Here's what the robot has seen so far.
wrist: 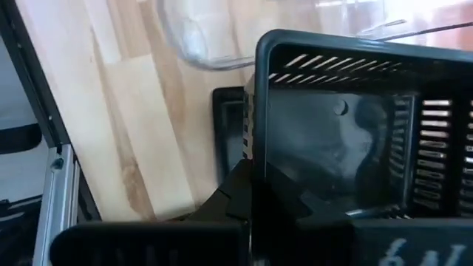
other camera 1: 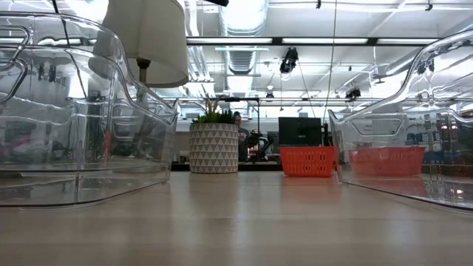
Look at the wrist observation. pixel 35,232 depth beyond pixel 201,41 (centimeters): 5.7
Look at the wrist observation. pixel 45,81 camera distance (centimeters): 21.9
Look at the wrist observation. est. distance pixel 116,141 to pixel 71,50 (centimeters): 9.2
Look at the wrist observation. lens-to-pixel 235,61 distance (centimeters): 24.2
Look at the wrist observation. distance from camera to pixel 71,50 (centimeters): 21.8
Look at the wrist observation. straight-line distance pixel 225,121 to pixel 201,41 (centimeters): 8.0
